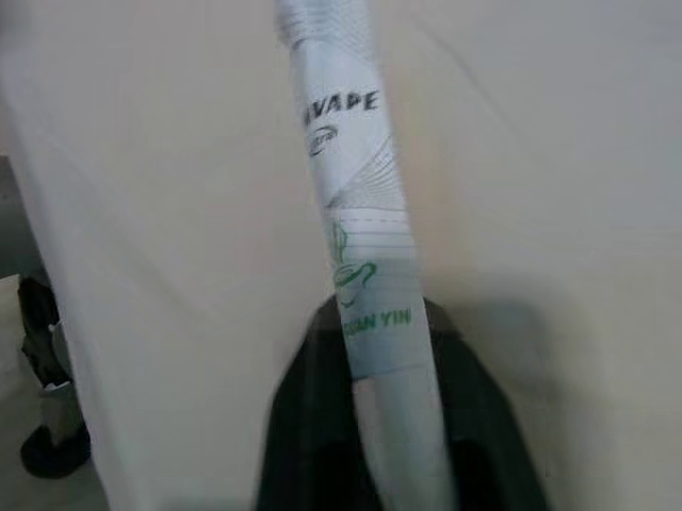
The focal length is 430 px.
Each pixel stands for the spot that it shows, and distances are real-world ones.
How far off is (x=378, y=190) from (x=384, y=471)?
0.143 feet

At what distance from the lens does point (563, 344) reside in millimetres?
94

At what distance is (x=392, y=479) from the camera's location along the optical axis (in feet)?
0.205

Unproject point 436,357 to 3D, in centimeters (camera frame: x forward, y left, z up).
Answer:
(6.8, -1.5, -1.7)

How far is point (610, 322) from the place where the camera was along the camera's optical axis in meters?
0.093

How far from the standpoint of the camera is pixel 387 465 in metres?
0.063

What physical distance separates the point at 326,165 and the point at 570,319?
0.064 m

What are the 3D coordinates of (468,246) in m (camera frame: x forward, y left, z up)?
(0.102, -0.030, 0.001)

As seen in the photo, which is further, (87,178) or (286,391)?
(87,178)

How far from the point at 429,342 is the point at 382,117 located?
0.041 meters

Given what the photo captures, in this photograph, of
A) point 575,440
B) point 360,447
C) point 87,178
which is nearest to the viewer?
point 360,447

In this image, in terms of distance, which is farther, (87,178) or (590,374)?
(87,178)

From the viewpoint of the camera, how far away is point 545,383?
0.094 meters

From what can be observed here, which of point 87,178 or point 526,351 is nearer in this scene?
point 526,351

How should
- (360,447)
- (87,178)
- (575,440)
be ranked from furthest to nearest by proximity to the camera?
(87,178)
(575,440)
(360,447)

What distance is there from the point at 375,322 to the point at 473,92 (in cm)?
7.8

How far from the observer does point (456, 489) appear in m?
0.060

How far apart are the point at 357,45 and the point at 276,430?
2.66 inches

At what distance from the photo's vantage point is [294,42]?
81 mm

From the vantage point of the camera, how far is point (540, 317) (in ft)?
0.315

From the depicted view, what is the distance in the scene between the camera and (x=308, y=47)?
0.079 meters

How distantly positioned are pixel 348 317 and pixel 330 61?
46mm

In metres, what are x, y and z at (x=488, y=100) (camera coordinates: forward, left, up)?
(0.113, -0.039, 0.039)
